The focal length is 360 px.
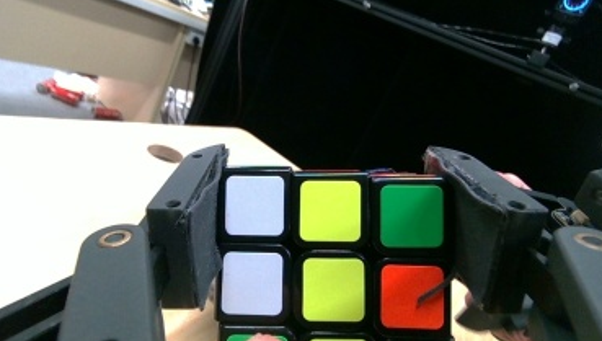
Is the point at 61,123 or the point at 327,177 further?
the point at 61,123

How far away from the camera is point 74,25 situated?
4.490 feet

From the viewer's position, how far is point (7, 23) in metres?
1.21

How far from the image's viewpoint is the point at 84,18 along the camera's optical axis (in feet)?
4.52

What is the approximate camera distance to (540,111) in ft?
3.39

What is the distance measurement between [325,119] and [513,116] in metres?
0.60

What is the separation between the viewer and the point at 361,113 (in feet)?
4.16

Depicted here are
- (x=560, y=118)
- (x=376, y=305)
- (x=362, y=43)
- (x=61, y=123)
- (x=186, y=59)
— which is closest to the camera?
(x=376, y=305)

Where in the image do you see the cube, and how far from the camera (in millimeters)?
(333, 261), 92 millimeters

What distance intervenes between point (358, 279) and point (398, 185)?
0.03 meters

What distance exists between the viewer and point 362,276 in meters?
0.09

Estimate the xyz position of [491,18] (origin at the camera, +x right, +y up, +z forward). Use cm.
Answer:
(57.4, 45.7, 107.1)

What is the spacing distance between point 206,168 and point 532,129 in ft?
3.90

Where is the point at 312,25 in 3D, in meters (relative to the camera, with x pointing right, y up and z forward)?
(0.042, 0.541, 1.314)

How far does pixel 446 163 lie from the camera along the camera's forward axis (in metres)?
0.10

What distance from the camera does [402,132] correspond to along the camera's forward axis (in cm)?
120.5

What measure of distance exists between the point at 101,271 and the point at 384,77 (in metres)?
1.25

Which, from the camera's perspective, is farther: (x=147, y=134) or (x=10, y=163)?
(x=147, y=134)
